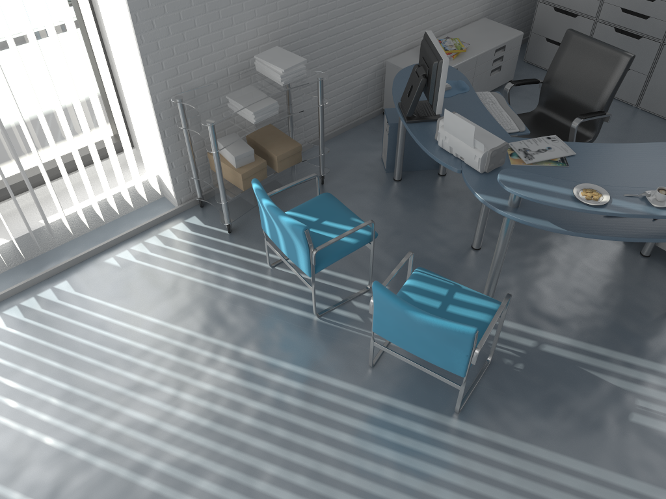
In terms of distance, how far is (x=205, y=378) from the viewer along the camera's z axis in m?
2.99

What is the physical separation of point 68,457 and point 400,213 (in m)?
2.43

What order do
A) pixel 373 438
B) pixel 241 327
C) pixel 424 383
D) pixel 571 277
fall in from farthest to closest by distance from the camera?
1. pixel 571 277
2. pixel 241 327
3. pixel 424 383
4. pixel 373 438

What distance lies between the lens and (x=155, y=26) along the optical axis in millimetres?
3154

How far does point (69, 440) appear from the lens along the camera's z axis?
2750mm

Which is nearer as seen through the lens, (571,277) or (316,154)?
(571,277)

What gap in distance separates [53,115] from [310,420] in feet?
8.18

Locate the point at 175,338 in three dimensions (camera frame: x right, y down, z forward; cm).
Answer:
(-87, 49, 318)

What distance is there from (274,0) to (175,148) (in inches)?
43.8

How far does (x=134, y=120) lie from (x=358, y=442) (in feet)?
7.52

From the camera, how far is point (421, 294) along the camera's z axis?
9.41ft

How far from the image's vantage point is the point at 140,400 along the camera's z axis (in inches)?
114

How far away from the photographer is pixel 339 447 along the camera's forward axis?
2719 millimetres

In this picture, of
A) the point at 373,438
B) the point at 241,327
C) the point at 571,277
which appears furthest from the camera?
the point at 571,277

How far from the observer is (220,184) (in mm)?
3486

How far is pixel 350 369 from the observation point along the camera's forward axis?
3.03 meters

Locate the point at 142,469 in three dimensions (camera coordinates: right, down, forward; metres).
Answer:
(-0.87, 1.01, 2.65)

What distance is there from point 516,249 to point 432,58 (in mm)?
1338

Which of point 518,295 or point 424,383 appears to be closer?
point 424,383

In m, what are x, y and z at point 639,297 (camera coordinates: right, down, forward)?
(1.79, 0.28, 3.38)

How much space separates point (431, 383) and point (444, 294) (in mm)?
481

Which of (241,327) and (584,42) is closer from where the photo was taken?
(241,327)

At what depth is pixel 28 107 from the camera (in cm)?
351
